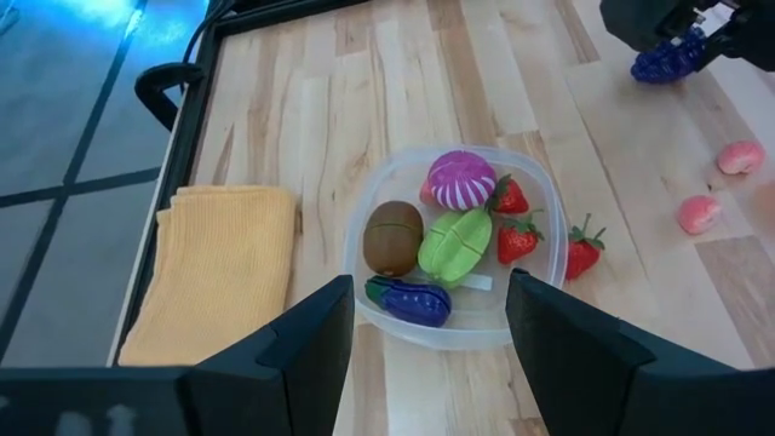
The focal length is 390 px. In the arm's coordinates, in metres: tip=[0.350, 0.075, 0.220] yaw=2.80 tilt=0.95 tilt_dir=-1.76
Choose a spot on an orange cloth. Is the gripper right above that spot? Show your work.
Orange cloth: at (224, 235)
Spot straight below the gripper: (470, 408)
Error right in the image ≈ -0.218 m
Error up in the image ≈ 0.157 m
Image right, in the arm's axes = (cos(yaw), sin(yaw)) = (cos(2.80), sin(2.80)) = (-0.942, 0.335)
Image up, in the arm's axes = (-sin(yaw), cos(yaw)) = (-0.335, -0.942)
Move = error right × image right + error up × image up = -0.218 × (-0.942, 0.335) + 0.157 × (-0.335, -0.942) = (0.153, -0.221) m
Goal = tip + move = (0.350, 0.075) + (0.153, -0.221) = (0.503, -0.146) m
Distance to move = √(0.153² + (-0.221)²) = 0.269 m
Lined up (within 0.02 m)? 0.269 ≥ 0.02, so no
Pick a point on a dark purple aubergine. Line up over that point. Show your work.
Dark purple aubergine: at (418, 303)
Spot straight below the gripper: (470, 408)
Error right in the image ≈ -0.030 m
Error up in the image ≈ 0.070 m
Image right, in the arm's axes = (cos(yaw), sin(yaw)) = (cos(2.80), sin(2.80)) = (-0.942, 0.335)
Image up, in the arm's axes = (-sin(yaw), cos(yaw)) = (-0.335, -0.942)
Move = error right × image right + error up × image up = -0.030 × (-0.942, 0.335) + 0.070 × (-0.335, -0.942) = (0.005, -0.076) m
Goal = tip + move = (0.350, 0.075) + (0.005, -0.076) = (0.355, -0.001) m
Distance to move = √(0.005² + (-0.076)²) = 0.076 m
Lined up before the move (within 0.02 m)? 0.076 ≥ 0.02, so no
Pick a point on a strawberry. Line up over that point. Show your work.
Strawberry: at (585, 247)
Spot straight below the gripper: (470, 408)
Error right in the image ≈ 0.102 m
Error up in the image ≈ 0.105 m
Image right, in the arm's axes = (cos(yaw), sin(yaw)) = (cos(2.80), sin(2.80)) = (-0.942, 0.335)
Image up, in the arm's axes = (-sin(yaw), cos(yaw)) = (-0.335, -0.942)
Move = error right × image right + error up × image up = 0.102 × (-0.942, 0.335) + 0.105 × (-0.335, -0.942) = (-0.131, -0.065) m
Goal = tip + move = (0.350, 0.075) + (-0.131, -0.065) = (0.219, 0.010) m
Distance to move = √((-0.131)² + (-0.065)²) = 0.146 m
Lined up before the move (within 0.02 m)? 0.146 ≥ 0.02, so no
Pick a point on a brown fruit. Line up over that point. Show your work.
Brown fruit: at (394, 225)
Spot straight below the gripper: (470, 408)
Error right in the image ≈ -0.044 m
Error up in the image ≈ 0.130 m
Image right, in the arm's axes = (cos(yaw), sin(yaw)) = (cos(2.80), sin(2.80)) = (-0.942, 0.335)
Image up, in the arm's axes = (-sin(yaw), cos(yaw)) = (-0.335, -0.942)
Move = error right × image right + error up × image up = -0.044 × (-0.942, 0.335) + 0.130 × (-0.335, -0.942) = (-0.002, -0.137) m
Goal = tip + move = (0.350, 0.075) + (-0.002, -0.137) = (0.348, -0.062) m
Distance to move = √((-0.002)² + (-0.137)²) = 0.137 m
Lined up before the move (within 0.02 m)? 0.137 ≥ 0.02, so no
